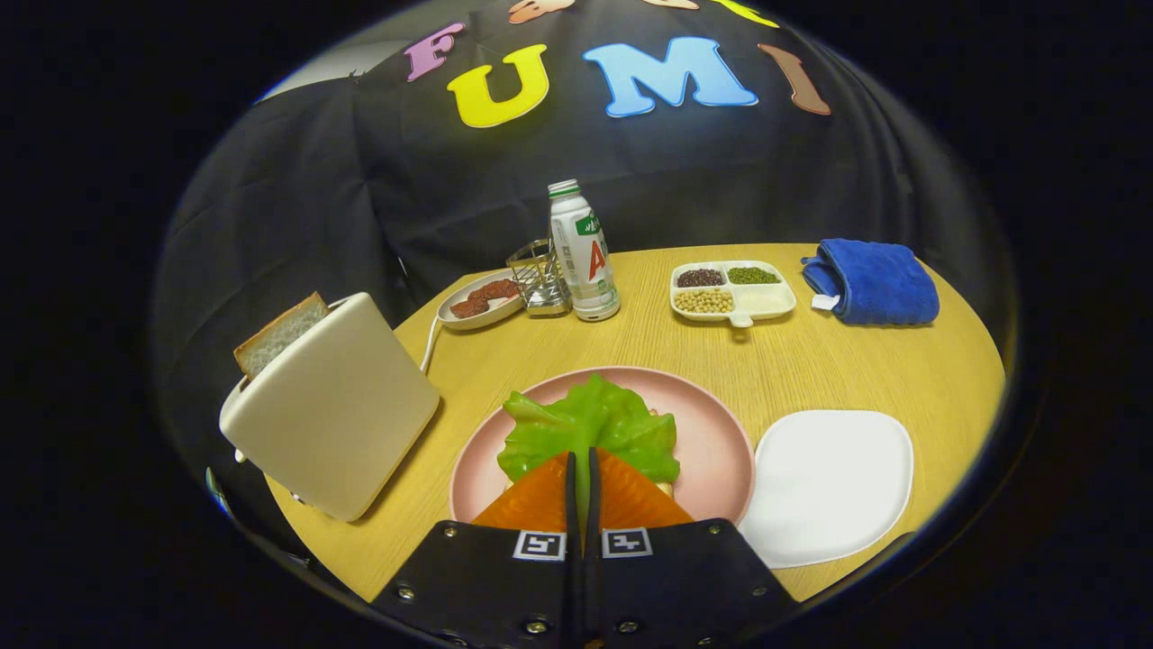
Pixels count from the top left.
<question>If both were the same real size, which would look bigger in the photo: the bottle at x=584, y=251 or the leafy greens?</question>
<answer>the leafy greens</answer>
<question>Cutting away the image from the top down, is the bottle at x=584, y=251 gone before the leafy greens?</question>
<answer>yes</answer>
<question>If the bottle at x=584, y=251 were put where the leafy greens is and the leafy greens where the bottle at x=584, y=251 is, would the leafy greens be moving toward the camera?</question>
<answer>no</answer>
